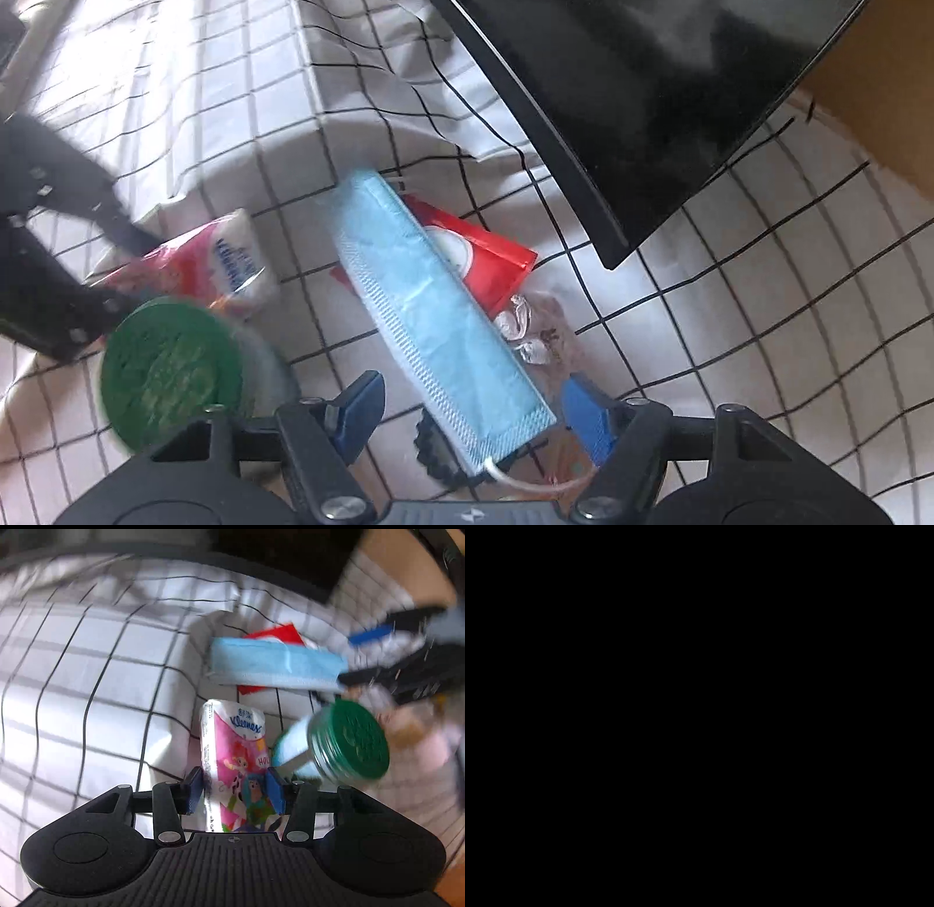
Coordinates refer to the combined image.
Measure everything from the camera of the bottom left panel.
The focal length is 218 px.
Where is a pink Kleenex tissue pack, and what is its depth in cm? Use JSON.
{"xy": [238, 759], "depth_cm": 13.6}
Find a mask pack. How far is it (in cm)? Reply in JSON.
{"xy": [276, 666], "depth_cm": 22.4}
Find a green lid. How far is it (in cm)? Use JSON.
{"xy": [349, 738], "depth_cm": 12.7}
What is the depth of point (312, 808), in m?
0.07
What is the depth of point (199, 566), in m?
0.27
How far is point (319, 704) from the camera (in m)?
0.26
